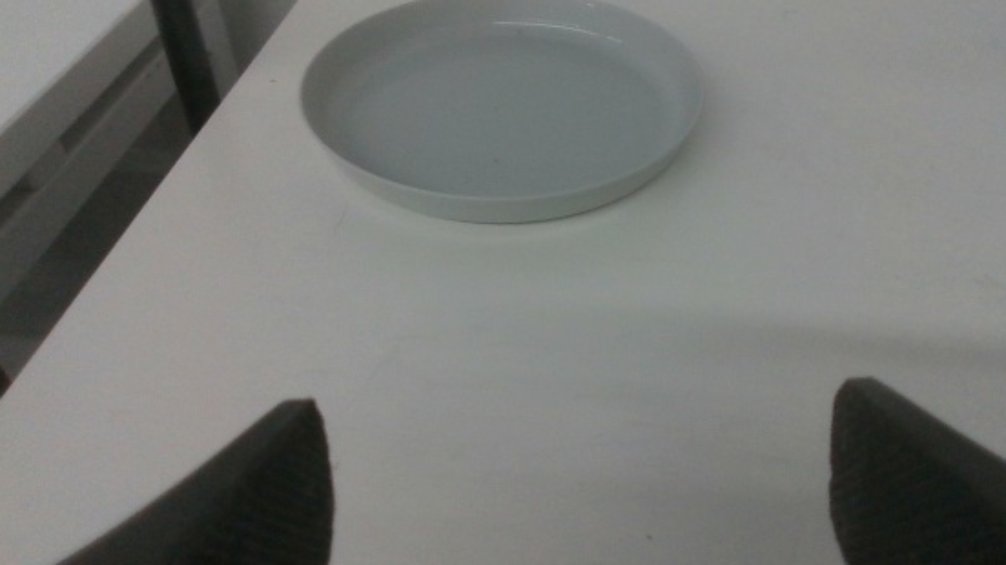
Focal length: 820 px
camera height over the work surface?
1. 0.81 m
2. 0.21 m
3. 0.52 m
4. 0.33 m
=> 2
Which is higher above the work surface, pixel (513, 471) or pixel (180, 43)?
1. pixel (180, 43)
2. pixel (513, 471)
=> 1
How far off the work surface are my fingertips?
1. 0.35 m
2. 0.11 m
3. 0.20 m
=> 2
